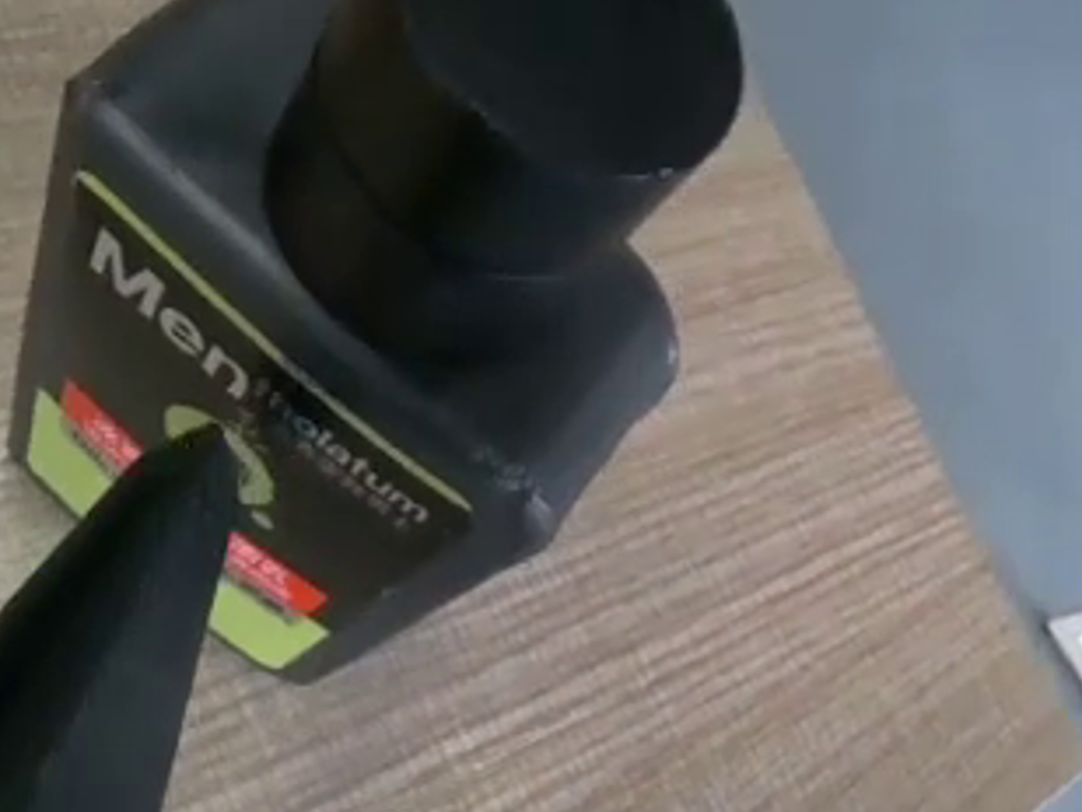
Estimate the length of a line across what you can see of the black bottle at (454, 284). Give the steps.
True size ≈ 6.2 cm
Edges: (149, 17), (624, 432)
Size in pixels = √((624 - 149)² + (432 - 17)²) = 631 px
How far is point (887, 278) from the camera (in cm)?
185.6
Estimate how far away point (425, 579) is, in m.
0.13
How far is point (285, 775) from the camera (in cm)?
19.0
